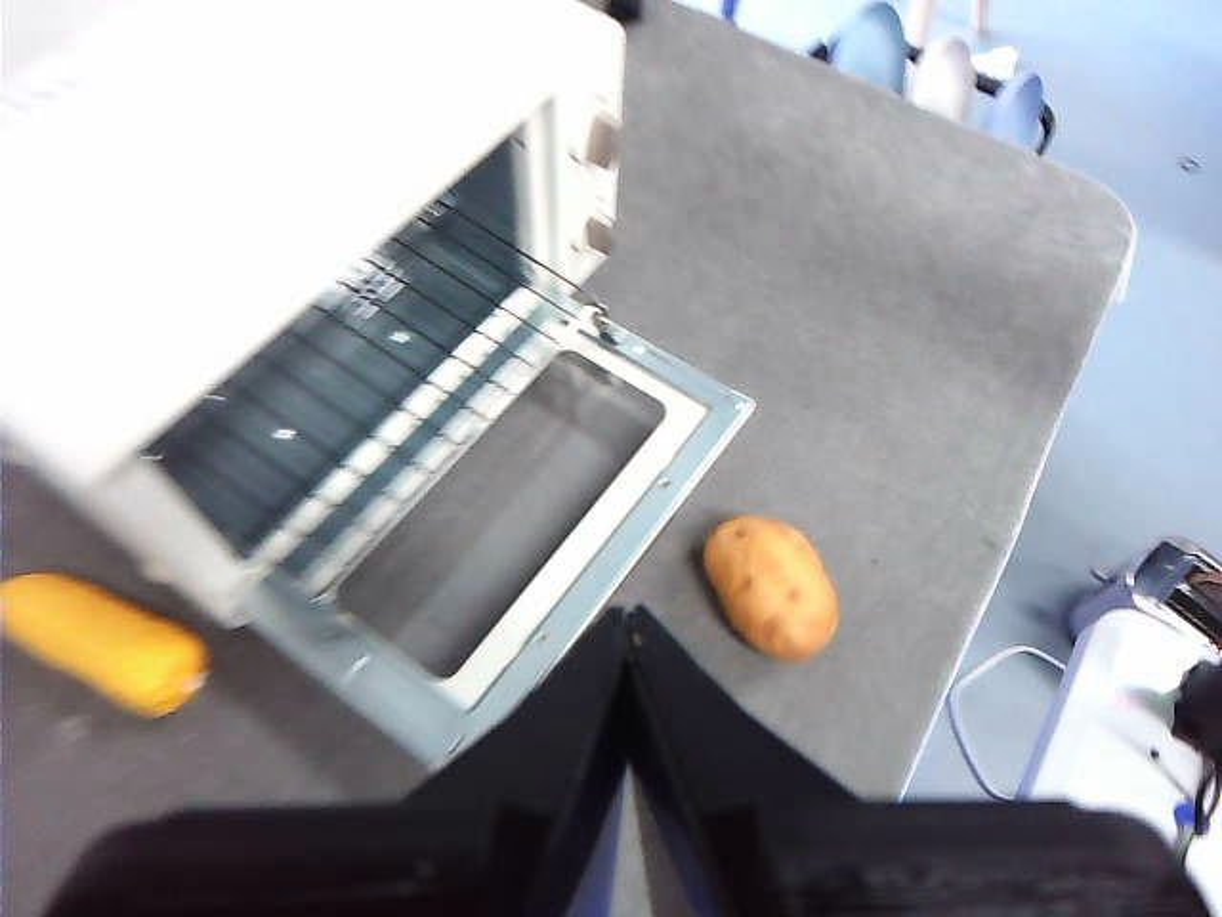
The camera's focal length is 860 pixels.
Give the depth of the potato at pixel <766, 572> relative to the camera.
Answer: 50.1 cm.
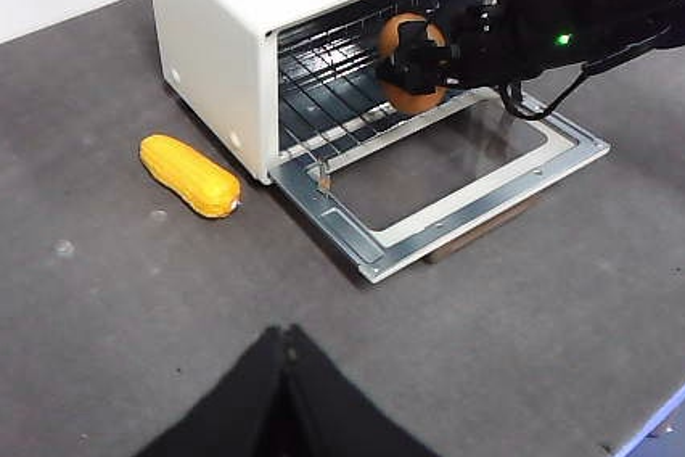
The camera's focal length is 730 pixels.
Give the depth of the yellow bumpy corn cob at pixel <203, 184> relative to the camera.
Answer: 67.4 cm.
